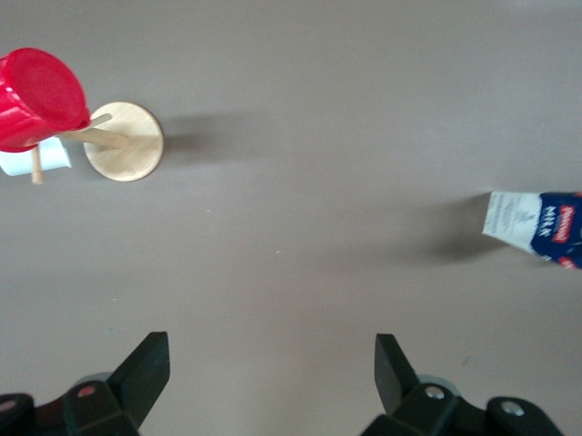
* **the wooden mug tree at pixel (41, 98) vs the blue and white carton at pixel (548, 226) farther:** The blue and white carton.
